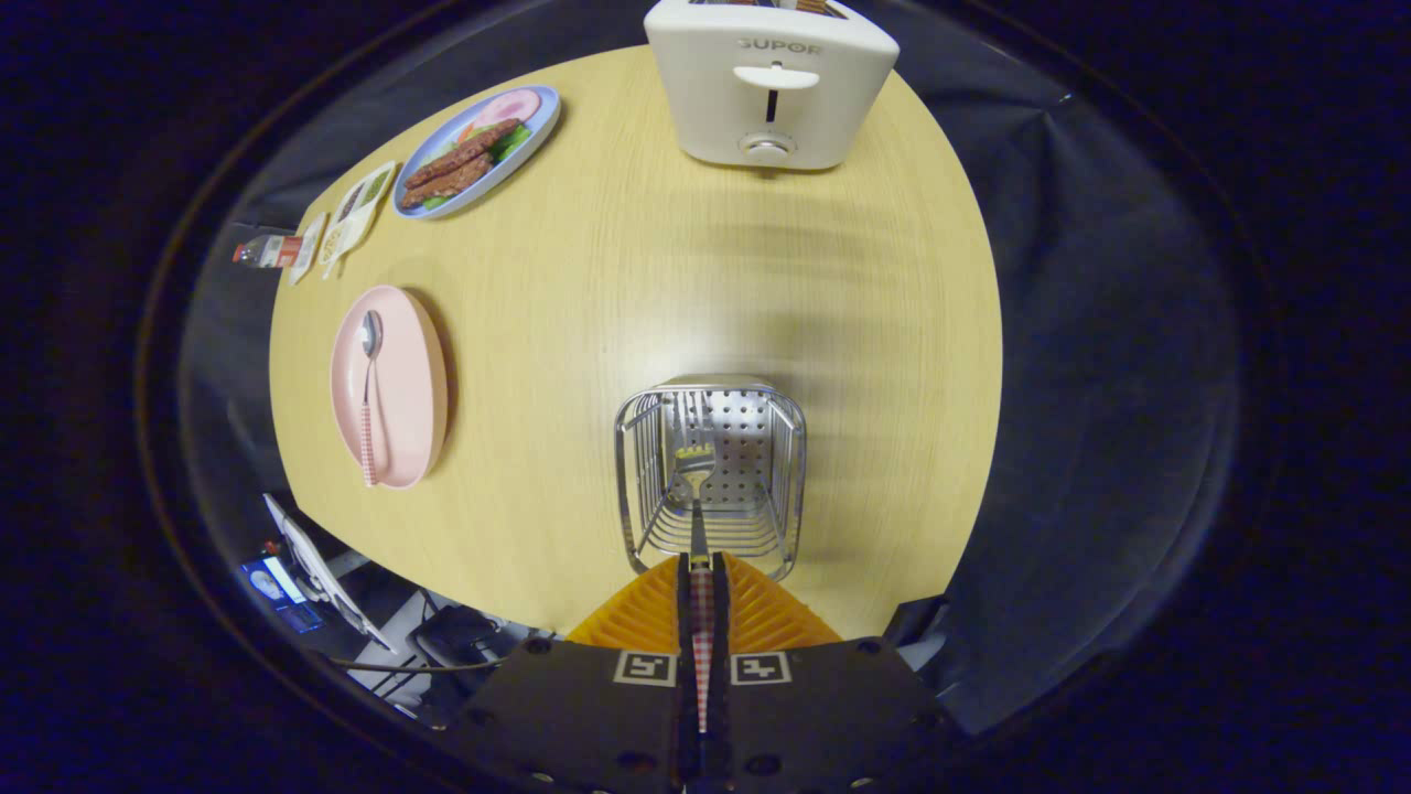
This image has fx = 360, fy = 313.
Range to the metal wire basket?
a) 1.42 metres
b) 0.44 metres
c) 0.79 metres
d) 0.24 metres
d) 0.24 metres
